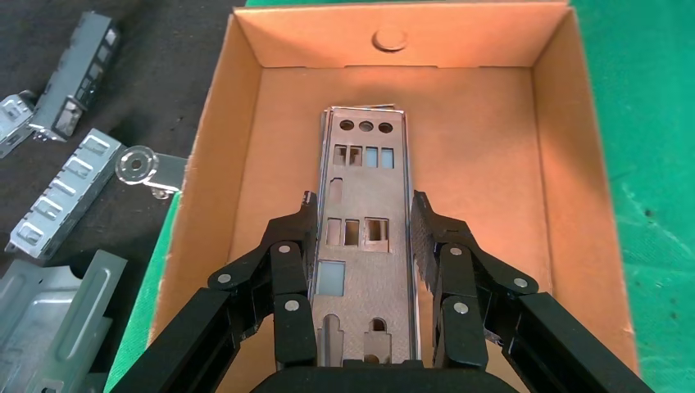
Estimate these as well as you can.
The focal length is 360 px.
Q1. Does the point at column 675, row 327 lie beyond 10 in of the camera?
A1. No

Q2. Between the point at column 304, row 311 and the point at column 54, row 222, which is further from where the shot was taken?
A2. point at column 54, row 222

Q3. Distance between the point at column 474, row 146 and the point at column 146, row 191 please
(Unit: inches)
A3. 11.0

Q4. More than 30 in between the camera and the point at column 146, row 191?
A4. No

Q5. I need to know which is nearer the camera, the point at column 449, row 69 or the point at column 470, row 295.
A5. point at column 470, row 295

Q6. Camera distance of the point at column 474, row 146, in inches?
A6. 8.6

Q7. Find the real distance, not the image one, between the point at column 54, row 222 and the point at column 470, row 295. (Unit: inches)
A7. 13.9

